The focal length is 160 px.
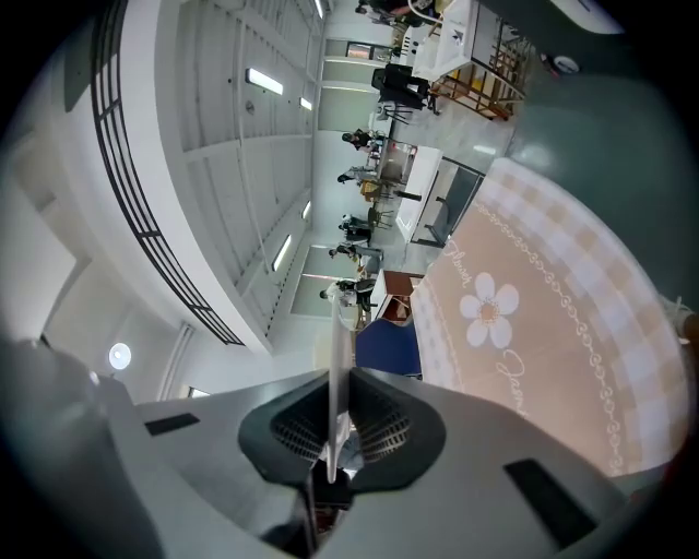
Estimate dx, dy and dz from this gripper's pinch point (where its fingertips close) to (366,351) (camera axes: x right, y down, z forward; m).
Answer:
(0.127, 0.413, 1.021)

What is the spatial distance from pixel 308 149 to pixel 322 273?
379.9cm

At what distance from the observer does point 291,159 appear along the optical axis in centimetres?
350.0

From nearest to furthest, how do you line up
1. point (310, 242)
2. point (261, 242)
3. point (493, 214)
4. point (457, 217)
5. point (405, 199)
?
point (493, 214) < point (457, 217) < point (405, 199) < point (261, 242) < point (310, 242)

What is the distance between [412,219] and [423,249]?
133.9cm

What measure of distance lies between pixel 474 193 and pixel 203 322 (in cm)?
425.7

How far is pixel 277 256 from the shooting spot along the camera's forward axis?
3.106 m

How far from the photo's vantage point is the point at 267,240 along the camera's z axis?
3.081m

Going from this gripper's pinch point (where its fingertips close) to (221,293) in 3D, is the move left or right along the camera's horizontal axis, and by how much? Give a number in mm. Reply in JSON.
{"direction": "left", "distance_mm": 1521}

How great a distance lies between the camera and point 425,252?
7.513ft

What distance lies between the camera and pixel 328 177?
4.368m

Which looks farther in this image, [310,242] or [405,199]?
[310,242]

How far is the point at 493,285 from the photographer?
0.994 ft

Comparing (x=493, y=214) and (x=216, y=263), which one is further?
(x=216, y=263)

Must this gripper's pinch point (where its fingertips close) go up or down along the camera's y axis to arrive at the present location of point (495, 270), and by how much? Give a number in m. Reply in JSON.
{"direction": "up", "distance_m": 0.088}

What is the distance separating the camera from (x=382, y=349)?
3.619 ft

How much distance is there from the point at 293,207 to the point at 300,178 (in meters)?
1.317

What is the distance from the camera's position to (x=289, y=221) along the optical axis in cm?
394.2

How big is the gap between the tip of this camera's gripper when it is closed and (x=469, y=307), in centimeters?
41.8

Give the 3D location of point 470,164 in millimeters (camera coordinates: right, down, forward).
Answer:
(1342, -1353, 1349)

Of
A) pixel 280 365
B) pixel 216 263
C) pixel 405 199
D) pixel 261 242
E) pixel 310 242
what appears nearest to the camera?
pixel 405 199

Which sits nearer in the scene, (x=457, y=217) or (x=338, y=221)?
(x=457, y=217)

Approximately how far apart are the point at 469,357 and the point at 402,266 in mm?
2858

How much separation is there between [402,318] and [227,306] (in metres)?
2.359

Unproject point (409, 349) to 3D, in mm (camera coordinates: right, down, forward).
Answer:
(423, 458, 1096)

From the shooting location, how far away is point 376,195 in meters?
3.850

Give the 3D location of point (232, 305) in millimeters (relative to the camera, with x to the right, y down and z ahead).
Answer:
(-1509, 251, 1858)
